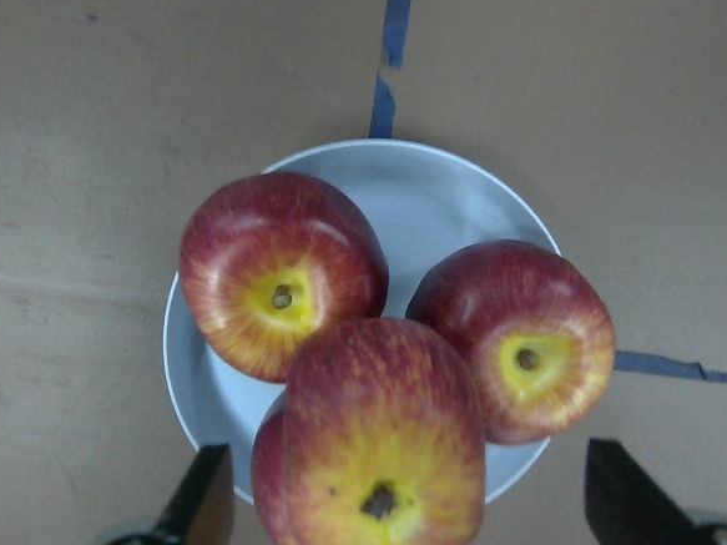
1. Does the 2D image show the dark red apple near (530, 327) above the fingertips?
Yes.
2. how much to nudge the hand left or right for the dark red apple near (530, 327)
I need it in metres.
Right by 0.045 m.
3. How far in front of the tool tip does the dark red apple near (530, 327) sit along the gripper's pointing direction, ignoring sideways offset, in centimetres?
Approximately 4.0 cm.
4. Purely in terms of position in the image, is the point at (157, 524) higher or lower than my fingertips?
Lower.
